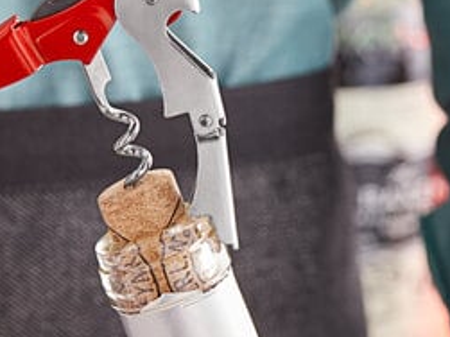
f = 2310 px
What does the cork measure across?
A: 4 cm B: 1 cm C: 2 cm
C: 2 cm
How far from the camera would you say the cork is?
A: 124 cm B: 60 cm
B: 60 cm
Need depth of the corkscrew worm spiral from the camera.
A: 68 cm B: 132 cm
A: 68 cm
